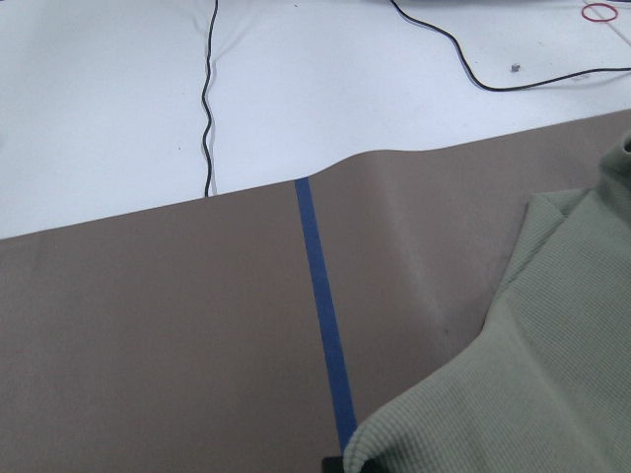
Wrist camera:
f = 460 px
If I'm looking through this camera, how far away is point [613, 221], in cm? About 27.7 centimeters from the camera.
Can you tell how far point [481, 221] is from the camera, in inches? Estimated at 11.4 inches.
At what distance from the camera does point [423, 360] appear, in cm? It's roughly 24.4 centimeters from the lens.
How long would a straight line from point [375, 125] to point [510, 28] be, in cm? About 24.4 centimeters.
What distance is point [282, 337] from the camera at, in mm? Close to 263 millimeters.
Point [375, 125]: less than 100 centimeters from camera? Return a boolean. True
